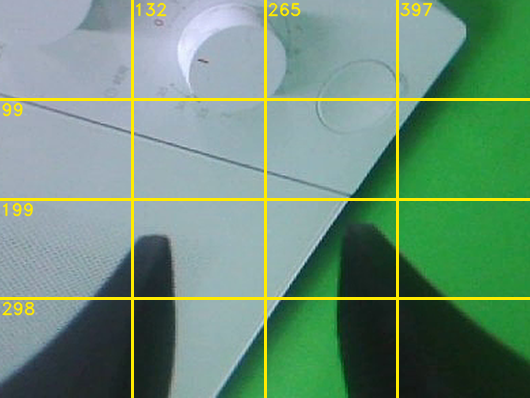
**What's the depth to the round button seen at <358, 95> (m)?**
0.268 m.

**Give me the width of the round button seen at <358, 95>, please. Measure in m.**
0.034 m.

